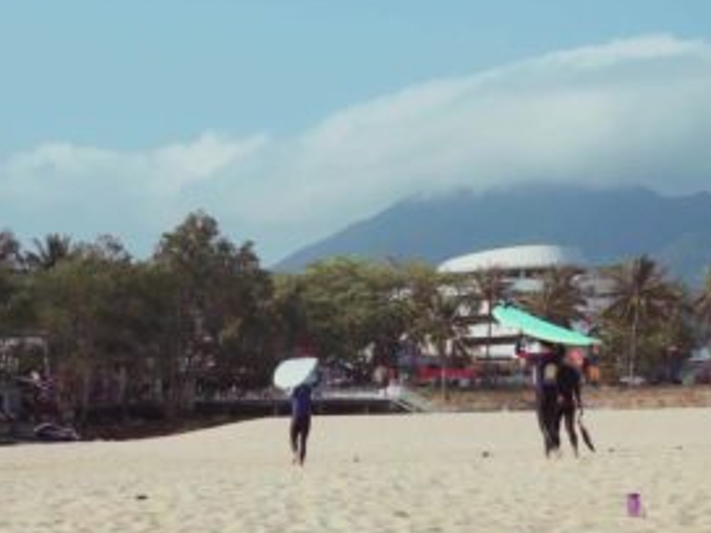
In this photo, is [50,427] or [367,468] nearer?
[367,468]

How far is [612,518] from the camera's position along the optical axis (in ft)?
44.5

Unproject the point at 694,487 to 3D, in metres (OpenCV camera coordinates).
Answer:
(4.29, 2.79, 16.47)

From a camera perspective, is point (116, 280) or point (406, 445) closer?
point (406, 445)

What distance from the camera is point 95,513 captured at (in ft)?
43.1

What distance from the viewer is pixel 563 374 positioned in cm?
2254

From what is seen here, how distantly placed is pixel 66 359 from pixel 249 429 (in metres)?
25.4

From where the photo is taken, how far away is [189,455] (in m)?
39.2

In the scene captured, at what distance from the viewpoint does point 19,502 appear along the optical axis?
14599 mm

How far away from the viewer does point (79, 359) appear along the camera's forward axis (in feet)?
250

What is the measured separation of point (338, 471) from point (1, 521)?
9945 mm

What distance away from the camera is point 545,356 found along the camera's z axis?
22.2 metres

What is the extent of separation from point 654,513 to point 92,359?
65.5m

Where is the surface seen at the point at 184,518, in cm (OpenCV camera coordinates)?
(-166, 246, 1292)

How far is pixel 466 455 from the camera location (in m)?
27.7

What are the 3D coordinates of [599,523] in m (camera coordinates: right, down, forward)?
(2.46, 2.58, 13.12)

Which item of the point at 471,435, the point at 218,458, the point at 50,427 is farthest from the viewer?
the point at 50,427

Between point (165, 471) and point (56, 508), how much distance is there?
42.4 ft

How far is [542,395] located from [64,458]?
937 inches

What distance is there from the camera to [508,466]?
69.5 ft

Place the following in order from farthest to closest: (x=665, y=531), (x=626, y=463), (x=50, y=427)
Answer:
(x=50, y=427), (x=626, y=463), (x=665, y=531)

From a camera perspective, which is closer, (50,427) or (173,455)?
(173,455)

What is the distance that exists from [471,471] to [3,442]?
1968 inches
